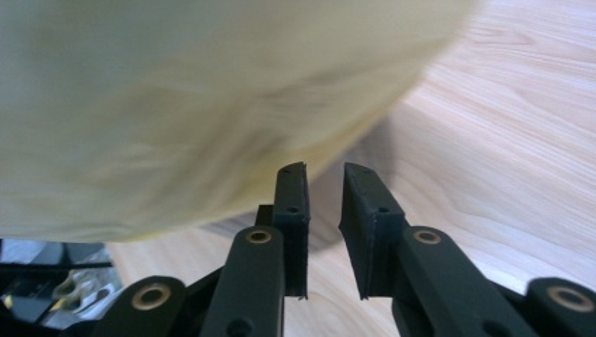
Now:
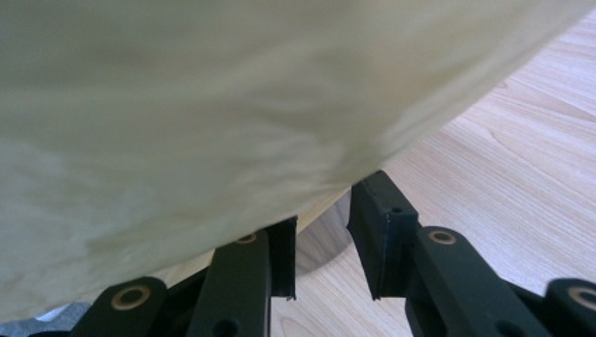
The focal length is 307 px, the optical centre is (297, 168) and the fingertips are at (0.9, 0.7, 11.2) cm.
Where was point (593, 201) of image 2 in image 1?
out of view
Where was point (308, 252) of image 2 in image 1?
[317, 232]
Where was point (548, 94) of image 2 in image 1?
[580, 45]
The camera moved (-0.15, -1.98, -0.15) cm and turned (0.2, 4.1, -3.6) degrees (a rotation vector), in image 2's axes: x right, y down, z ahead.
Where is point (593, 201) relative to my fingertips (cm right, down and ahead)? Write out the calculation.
Match in image 1: out of view, so can't triangulate
Estimated depth ≈ 21.2 cm
Right of the camera ≈ 20.7 cm
Down from the camera ≈ 2.3 cm
From the fingertips = (right, down, depth) − fingertips = (20.7, 2.3, 21.2) − (0.9, 0.7, 11.2) = (19.8, 1.6, 10.0) cm
Between the fingers? no
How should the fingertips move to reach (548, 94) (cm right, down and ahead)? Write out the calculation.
Match in image 1: (580, 45)
Lens distortion: small
Corrected for the turn = (580, 45) rotated by (-0.2, -4.1, 3.6) degrees = (548, 70)
Shift in y = 70 − 94 = -24 px
Pixels from centre = 70 − 168 = -98 px
Depth = (focal length × move down − pixels from centre × move ahead) ÷ shift = (307 × (-1.98) − (-98) × (-0.15)) ÷ (-24) = (-607.86 − 14.7) ÷ (-24) = -622.56 ÷ (-24) = 25.9 cm
Right of the camera ≈ 21.5 cm
Down from the camera ≈ -6.3 cm
From the fingertips = (right, down, depth) − fingertips = (21.5, -6.3, 25.9) − (0.9, 0.7, 11.2) = (20.6, -7.0, 14.7) cm
Between the fingers? no
